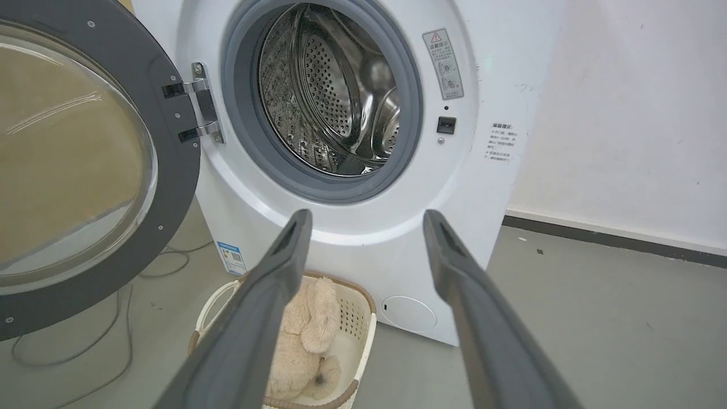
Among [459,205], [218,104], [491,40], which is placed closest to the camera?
[491,40]

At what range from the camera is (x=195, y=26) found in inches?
16.39

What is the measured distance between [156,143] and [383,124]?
537 millimetres

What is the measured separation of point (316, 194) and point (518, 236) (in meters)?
0.729

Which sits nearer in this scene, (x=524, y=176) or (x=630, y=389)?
(x=630, y=389)

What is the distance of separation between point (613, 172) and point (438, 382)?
721 millimetres

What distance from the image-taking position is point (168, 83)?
0.415 meters

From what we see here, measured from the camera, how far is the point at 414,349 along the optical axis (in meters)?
0.601

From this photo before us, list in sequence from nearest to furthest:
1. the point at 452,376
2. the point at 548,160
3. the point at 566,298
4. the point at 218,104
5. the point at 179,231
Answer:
the point at 218,104 < the point at 452,376 < the point at 566,298 < the point at 548,160 < the point at 179,231

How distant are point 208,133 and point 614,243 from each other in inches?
44.80

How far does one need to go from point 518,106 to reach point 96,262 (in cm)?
60.3

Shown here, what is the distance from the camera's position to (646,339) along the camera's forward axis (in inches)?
23.38

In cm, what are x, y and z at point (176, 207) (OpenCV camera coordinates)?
(-32.4, 0.6, 48.4)

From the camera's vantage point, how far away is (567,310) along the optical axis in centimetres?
66.9

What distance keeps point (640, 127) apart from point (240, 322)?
97.4 centimetres

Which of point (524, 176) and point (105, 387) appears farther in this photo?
point (524, 176)

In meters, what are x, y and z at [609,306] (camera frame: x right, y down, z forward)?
(0.628, 0.258, 0.674)

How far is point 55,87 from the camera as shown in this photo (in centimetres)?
31.1

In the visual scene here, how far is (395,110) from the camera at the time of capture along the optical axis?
2.411 ft

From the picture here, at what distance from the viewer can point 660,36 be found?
56.8 centimetres

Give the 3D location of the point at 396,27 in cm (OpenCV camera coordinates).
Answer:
(4.2, -21.4, 33.1)

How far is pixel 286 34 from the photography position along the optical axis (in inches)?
26.57

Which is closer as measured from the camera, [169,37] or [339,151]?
[169,37]
